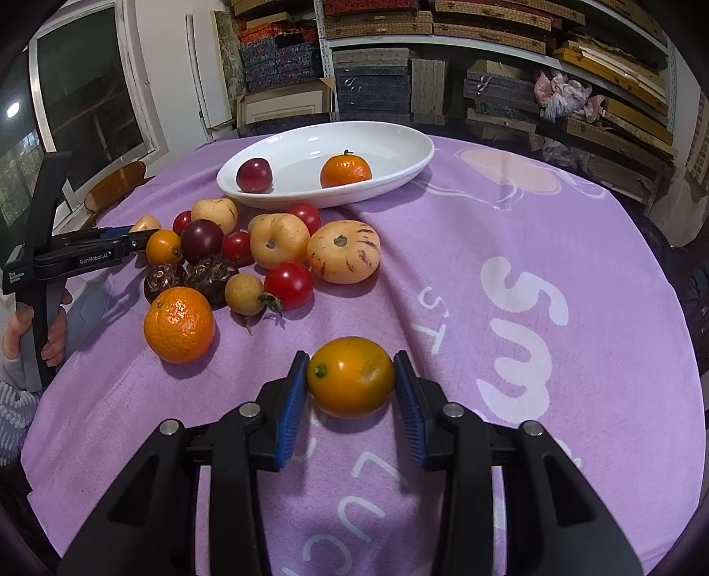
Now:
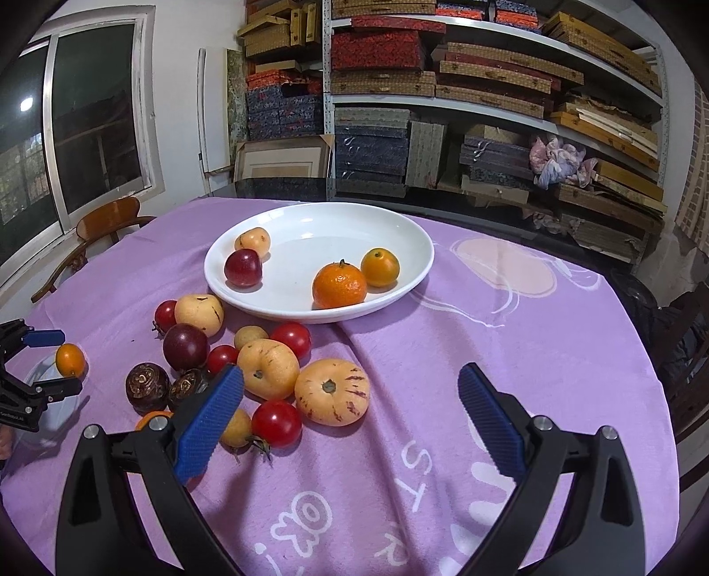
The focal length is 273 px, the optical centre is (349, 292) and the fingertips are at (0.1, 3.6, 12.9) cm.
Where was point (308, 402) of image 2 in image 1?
[321, 256]
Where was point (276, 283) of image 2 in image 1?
[286, 186]
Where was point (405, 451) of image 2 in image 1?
[422, 296]
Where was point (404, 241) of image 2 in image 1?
[406, 144]
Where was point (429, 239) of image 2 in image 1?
[430, 139]
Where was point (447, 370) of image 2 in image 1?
[457, 241]
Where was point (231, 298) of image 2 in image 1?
[244, 196]
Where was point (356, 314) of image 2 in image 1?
[363, 193]
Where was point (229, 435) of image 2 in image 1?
[242, 298]
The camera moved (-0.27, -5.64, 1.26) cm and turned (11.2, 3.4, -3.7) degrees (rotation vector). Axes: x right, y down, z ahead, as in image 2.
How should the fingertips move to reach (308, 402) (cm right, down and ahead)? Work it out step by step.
Match in image 1: (321, 256)
Lens distortion: too large to triangulate
Estimated depth ≈ 15.2 cm
Right of the camera ≈ -2.4 cm
Down from the camera ≈ 6.6 cm
From the fingertips = (right, down, depth) − fingertips = (-2.4, 6.6, 15.2) − (0.1, 3.6, 12.9) = (-2.5, 3.0, 2.3) cm
Is that point where the fingertips would close? no
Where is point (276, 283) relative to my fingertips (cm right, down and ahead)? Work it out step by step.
Match in image 1: (286, 186)
Lens distortion: too large to triangulate
Estimated depth ≈ 28.4 cm
Right of the camera ≈ -7.8 cm
Down from the camera ≈ -1.0 cm
From the fingertips = (right, down, depth) − fingertips = (-7.8, -1.0, 28.4) − (0.1, 3.6, 12.9) = (-7.9, -4.6, 15.5) cm
Is that point where the fingertips would close? no
